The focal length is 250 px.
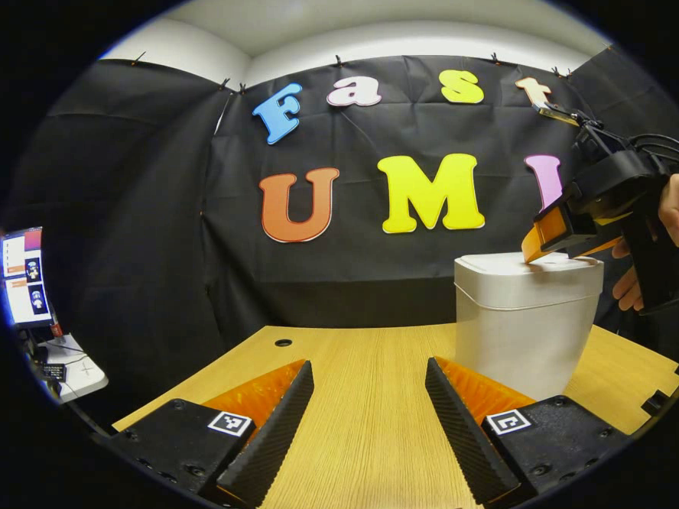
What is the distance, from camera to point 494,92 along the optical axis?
2.116 feet

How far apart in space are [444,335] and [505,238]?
1.307 feet

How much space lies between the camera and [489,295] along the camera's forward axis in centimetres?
21.8

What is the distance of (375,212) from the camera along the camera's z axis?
28.79 inches

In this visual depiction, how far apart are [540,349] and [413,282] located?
467 millimetres

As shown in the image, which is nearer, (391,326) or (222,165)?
(391,326)

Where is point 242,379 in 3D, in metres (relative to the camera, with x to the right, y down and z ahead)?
(-0.216, 0.291, 0.423)

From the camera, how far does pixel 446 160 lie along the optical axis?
2.252 ft

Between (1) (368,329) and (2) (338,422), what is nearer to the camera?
(2) (338,422)

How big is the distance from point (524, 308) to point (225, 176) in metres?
0.949

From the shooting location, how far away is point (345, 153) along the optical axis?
0.753 metres

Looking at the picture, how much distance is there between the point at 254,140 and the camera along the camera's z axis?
0.814 metres

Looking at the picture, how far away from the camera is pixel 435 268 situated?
2.169ft

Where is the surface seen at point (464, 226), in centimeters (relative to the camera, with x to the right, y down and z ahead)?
(37.8, -10.1, 67.2)

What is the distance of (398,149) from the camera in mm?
721

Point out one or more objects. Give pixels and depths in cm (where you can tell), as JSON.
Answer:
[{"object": "monitor", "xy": [24, 276]}, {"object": "small white side table", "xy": [78, 371]}, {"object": "wooden table", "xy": [361, 410], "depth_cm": 32.2}]

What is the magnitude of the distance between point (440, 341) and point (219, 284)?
2.437 feet

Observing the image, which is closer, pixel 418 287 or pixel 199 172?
pixel 418 287
